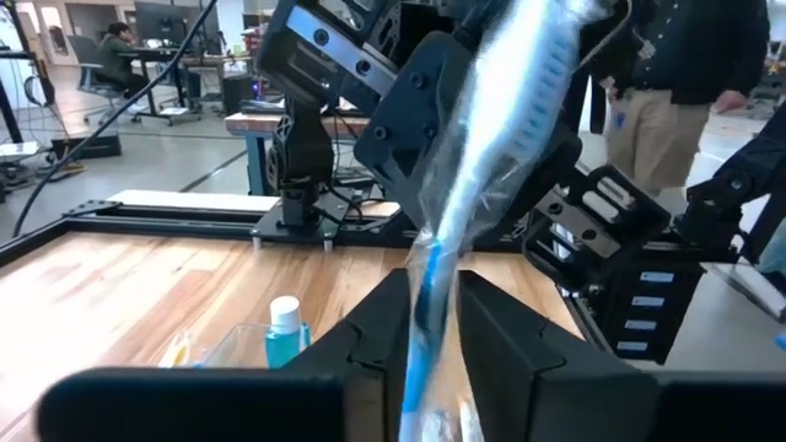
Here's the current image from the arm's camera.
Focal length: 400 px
**Question:** where's the bottle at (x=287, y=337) relative to the fingertips? xyz in inches, axes x right, y down, z forward
**Answer:** [-3.7, 2.7, 7.9]

